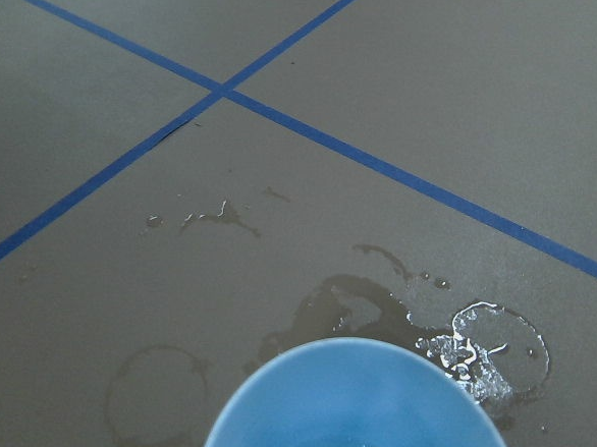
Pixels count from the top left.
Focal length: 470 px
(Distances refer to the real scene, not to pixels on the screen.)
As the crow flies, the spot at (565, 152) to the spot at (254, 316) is 22 centimetres.
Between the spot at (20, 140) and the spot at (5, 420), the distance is 18 centimetres.
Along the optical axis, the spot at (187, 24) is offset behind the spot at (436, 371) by 26 centimetres.
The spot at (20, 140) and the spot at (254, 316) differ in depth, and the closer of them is the spot at (254, 316).
